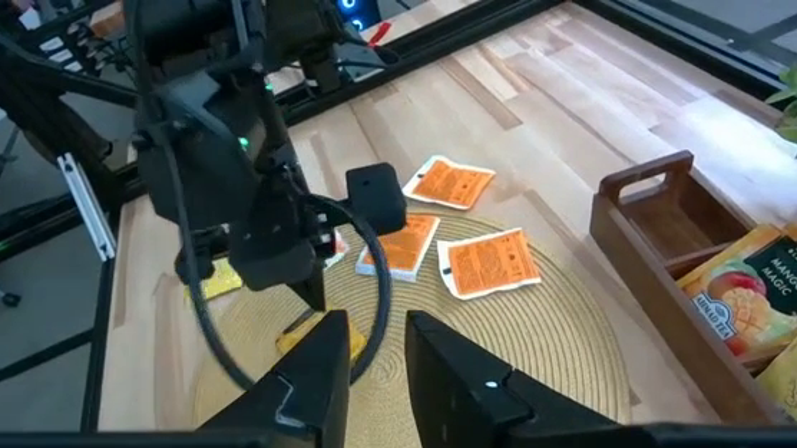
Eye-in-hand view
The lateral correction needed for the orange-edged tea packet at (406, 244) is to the right.
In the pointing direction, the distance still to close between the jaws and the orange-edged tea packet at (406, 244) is 34.6 centimeters.
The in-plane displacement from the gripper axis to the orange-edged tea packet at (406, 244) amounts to 5.4 centimeters right and 10.0 centimeters down.
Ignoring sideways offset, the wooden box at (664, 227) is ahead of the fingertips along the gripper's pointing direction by 27.6 centimeters.
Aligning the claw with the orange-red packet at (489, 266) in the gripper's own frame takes 12.3 centimeters right and 10.2 centimeters down.
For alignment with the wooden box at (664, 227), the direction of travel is right.
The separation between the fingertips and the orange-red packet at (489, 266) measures 33.5 centimeters.
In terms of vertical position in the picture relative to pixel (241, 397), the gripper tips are further up.
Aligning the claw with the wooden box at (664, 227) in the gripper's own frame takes 26.2 centimeters right and 5.9 centimeters down.
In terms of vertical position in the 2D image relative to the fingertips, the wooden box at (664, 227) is further up.
